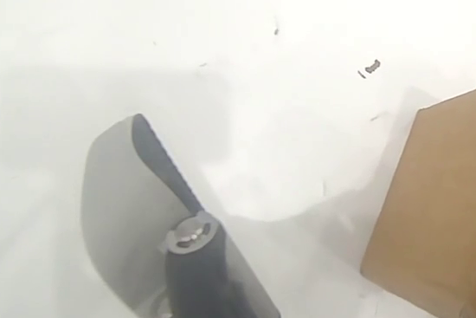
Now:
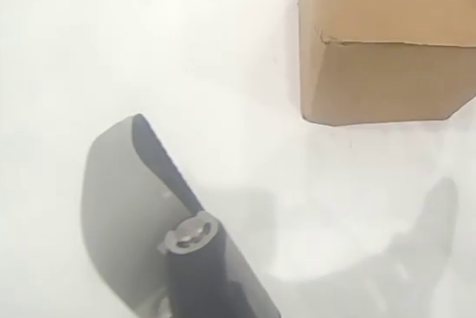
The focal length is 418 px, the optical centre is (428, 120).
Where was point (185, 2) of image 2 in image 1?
[244, 86]
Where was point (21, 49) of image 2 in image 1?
[18, 103]
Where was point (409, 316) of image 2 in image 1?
out of view
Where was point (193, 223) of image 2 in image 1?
on the gripper
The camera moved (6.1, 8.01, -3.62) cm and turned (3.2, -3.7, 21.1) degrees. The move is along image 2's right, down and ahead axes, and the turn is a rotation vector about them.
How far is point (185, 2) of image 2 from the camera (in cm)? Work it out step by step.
Match in image 1: (244, 86)
Lens distortion: too large to triangulate
Depth ≈ 20.5 cm
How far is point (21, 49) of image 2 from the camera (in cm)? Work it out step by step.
Match in image 1: (18, 103)
Lens distortion: too large to triangulate
Depth ≈ 17.3 cm
